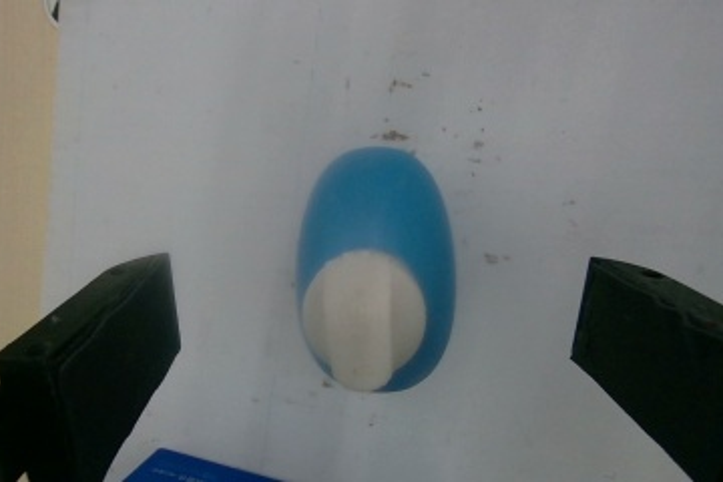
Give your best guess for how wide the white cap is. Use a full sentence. The white cap is roughly 0.032 metres across.
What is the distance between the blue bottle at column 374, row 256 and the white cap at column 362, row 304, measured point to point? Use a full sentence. As the crow flies, the blue bottle at column 374, row 256 to the white cap at column 362, row 304 is 0.016 metres.
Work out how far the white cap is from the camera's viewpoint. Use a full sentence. Relative to the camera, the white cap sits at a depth of 0.107 metres.
